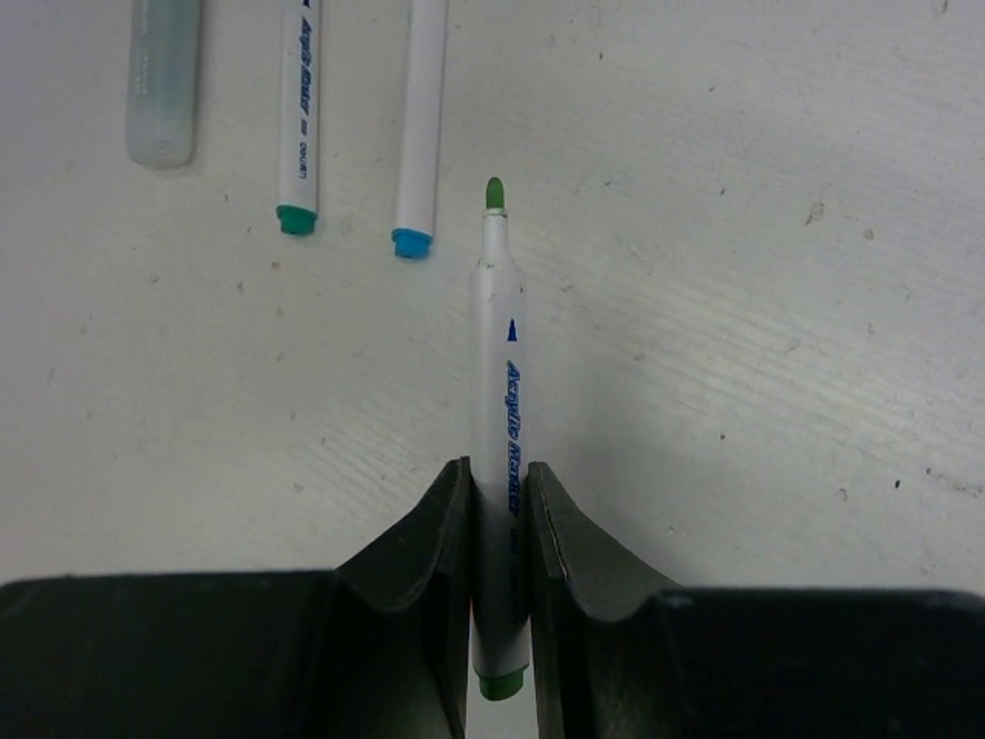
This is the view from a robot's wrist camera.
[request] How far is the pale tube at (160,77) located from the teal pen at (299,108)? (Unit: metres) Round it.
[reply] 0.06
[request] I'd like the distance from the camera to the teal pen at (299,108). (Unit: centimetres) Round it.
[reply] 20
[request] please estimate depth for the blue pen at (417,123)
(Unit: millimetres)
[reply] 197
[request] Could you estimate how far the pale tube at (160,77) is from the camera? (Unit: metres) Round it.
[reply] 0.21
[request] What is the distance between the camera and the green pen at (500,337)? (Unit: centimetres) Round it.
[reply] 13
